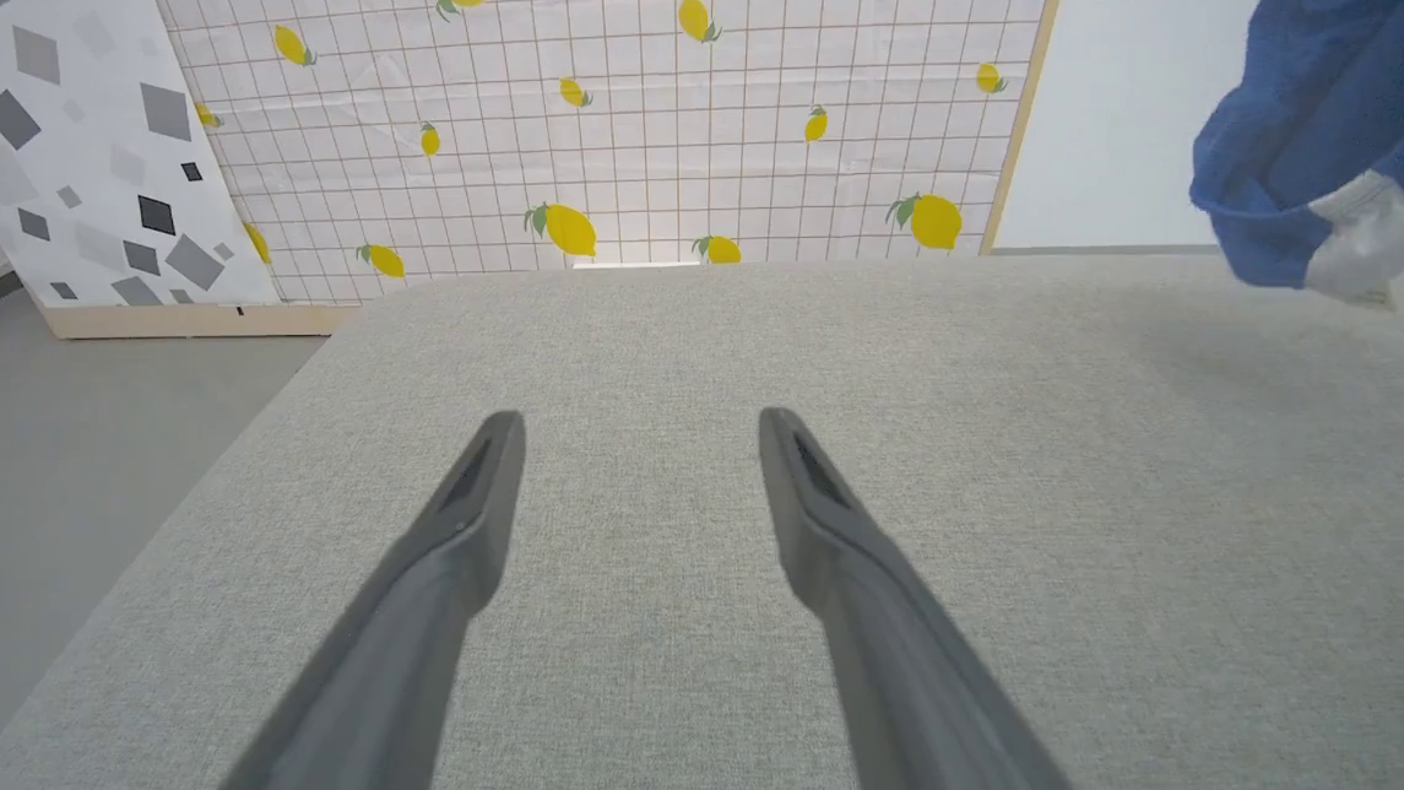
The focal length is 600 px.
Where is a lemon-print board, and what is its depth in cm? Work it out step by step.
Location: (480, 120)
Opposite edges: (206, 134), (1013, 134)
Size in pixels = 1013 - 206 = 807 px
Physical size ≈ 124.4 cm
Distance from the camera = focal length * physical size / size in pixels = 600 * 124.4 / 807 = 92.5 cm
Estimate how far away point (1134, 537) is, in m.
0.241
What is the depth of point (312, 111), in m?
0.913
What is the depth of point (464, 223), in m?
1.005
